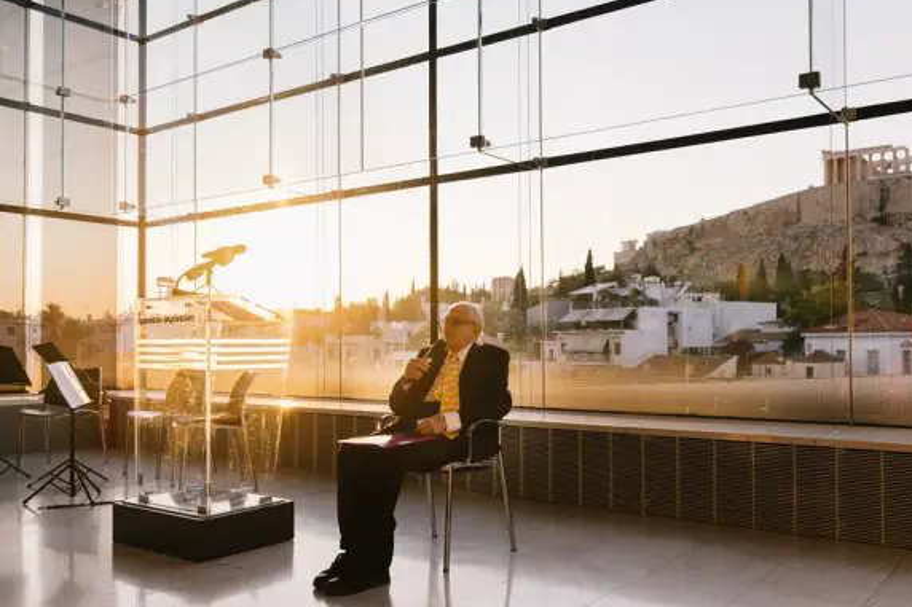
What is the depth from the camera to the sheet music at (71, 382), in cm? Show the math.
Opposite edges: (55, 361), (82, 407)
True span across the line of sight ≈ 35.5 cm
Span in pixels = sqrt((82 - 55)^2 + (407 - 361)^2) = 53 px
Focal length ≈ 850 px
Distance from the camera = focal length * true span / span in pixels = 850 * 35.5 / 53 = 569.3 cm
